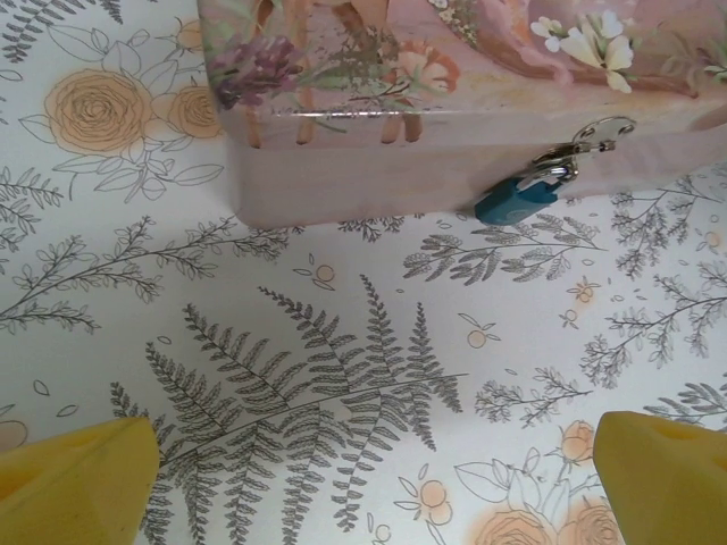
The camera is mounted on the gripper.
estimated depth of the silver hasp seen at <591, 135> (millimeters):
143
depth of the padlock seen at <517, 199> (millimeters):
176
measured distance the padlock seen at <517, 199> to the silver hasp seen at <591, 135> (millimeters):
39
